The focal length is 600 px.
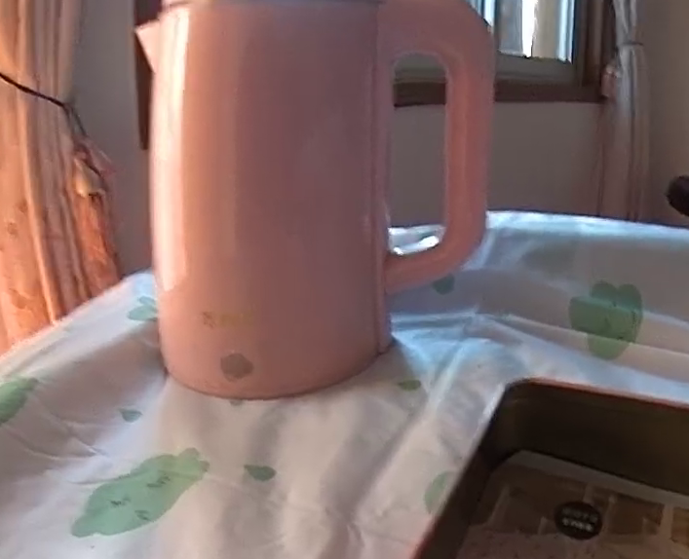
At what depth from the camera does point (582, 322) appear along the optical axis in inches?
13.14

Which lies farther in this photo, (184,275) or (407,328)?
(407,328)

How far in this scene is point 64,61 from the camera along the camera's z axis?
0.747 m

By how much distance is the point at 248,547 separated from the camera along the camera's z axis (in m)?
0.204

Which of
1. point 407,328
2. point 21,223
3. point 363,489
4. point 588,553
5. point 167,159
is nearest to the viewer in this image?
point 588,553

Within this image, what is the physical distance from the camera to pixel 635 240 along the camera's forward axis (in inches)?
14.19

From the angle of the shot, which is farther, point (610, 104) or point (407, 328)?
point (610, 104)

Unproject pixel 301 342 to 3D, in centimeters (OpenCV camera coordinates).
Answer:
(-2.2, 3.2, 31.0)

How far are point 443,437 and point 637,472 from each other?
89mm

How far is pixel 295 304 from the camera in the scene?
0.307 m

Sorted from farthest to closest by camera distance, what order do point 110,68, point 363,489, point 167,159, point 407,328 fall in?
point 110,68
point 407,328
point 167,159
point 363,489

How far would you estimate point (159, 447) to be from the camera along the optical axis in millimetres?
276

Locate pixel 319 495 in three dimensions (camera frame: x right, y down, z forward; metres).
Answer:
(-0.012, 0.086, 0.231)

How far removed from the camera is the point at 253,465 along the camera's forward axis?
0.255m

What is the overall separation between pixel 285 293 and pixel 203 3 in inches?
6.09

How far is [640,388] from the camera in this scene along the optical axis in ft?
0.930

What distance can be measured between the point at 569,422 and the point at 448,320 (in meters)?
0.159

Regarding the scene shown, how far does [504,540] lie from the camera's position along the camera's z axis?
190mm

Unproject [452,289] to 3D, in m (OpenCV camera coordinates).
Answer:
(0.070, 0.006, 0.385)

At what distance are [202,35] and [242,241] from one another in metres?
0.106

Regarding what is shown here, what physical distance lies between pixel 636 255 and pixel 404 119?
114.7cm

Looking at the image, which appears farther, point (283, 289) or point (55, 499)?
point (283, 289)

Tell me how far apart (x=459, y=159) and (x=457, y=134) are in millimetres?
14
